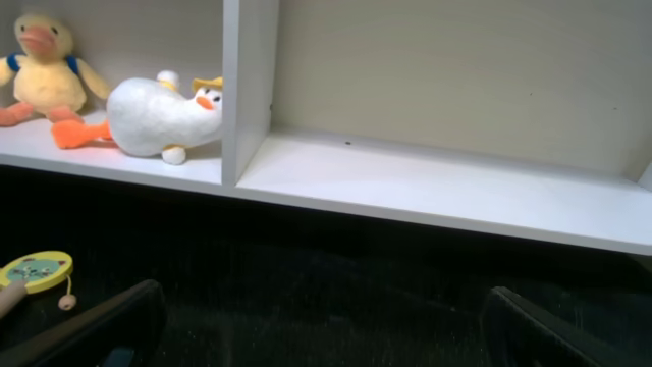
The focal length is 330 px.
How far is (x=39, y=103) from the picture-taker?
1.205 feet

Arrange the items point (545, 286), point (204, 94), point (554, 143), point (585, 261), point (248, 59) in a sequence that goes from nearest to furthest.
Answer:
point (248, 59), point (204, 94), point (545, 286), point (585, 261), point (554, 143)

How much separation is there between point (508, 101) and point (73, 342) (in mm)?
519

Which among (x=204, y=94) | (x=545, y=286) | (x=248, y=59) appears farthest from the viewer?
(x=545, y=286)

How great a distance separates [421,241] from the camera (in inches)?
16.77

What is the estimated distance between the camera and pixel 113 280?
1.029ft

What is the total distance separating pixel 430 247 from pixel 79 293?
37.2 cm

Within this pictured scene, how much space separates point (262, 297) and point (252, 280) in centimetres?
2.4

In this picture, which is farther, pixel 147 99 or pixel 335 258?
pixel 335 258

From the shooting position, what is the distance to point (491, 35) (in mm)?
423

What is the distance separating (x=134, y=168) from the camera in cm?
30.8

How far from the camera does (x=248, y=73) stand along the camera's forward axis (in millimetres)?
300

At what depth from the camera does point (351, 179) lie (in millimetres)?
358

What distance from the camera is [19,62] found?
0.36 metres

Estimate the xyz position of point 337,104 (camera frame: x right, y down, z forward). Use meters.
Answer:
(0.019, -0.116, 0.472)

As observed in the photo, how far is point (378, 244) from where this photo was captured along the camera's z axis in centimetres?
41.1

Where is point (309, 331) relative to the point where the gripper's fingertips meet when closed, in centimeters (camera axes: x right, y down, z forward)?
(-1.3, 9.6, 19.0)

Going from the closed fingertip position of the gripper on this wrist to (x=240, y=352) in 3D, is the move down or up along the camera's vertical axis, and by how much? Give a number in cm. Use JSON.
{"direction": "down", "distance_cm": 10.1}

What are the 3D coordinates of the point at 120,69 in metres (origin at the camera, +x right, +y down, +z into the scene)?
(-0.259, -0.149, 0.422)

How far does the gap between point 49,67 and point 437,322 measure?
0.49m

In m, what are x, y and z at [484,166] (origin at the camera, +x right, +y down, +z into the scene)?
(0.219, -0.027, 0.454)

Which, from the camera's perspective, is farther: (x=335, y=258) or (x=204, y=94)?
(x=335, y=258)

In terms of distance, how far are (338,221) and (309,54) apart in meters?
0.23

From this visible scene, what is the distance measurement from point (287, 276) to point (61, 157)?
24.2 cm

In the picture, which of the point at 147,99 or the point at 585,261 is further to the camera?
the point at 585,261

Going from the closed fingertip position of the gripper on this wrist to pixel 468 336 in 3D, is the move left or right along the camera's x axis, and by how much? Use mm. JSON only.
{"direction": "right", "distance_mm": 131}

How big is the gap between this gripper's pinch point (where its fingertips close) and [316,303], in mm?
233
